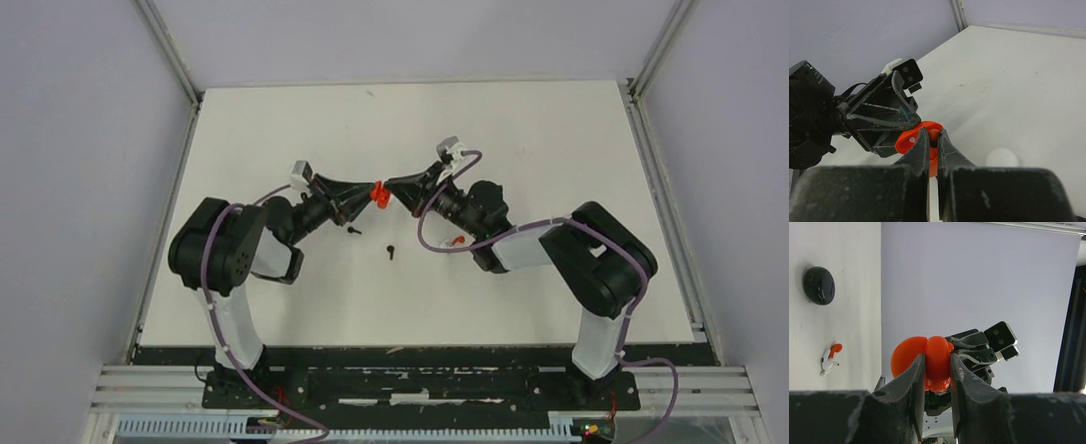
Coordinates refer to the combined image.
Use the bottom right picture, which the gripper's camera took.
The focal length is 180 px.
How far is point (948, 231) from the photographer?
2.521 ft

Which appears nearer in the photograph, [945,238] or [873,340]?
[873,340]

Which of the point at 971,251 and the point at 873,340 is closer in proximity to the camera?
the point at 873,340

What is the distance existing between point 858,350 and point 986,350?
12.78 inches

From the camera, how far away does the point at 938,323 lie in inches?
32.88

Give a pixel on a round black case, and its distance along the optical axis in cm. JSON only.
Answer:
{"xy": [819, 285], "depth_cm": 21.9}

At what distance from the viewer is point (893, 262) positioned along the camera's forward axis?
0.76 metres

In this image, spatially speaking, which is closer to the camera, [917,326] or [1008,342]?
[1008,342]

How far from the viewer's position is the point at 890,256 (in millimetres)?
759

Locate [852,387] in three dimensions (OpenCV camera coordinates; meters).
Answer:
(-0.198, 0.125, 0.404)

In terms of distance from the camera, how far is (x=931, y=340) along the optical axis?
148mm

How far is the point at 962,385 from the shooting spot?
0.08 m

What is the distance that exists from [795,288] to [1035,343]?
96.7cm

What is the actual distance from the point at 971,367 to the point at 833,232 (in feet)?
1.00

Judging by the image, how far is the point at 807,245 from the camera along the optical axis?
0.22m

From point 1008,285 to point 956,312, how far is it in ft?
0.90

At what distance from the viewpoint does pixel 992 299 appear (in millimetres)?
846

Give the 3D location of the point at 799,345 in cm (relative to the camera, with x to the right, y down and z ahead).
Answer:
(-16.6, 1.6, 21.1)
